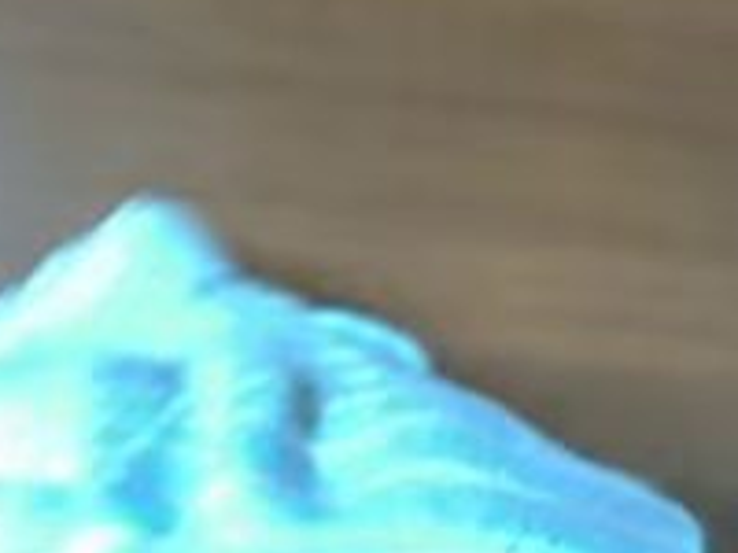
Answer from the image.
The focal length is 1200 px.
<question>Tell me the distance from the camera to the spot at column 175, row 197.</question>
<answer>40.7 cm</answer>
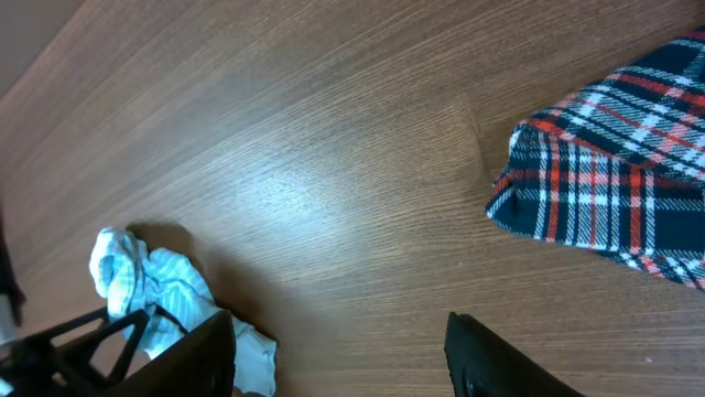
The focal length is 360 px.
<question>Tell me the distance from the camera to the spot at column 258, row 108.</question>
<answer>32.1 cm</answer>
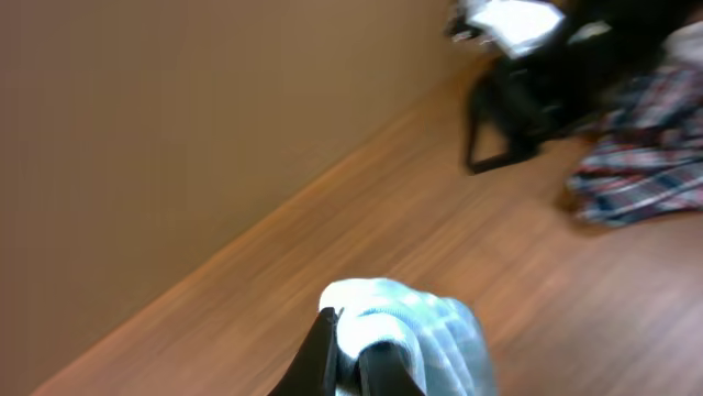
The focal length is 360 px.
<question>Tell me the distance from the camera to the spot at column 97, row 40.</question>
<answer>34.9 cm</answer>
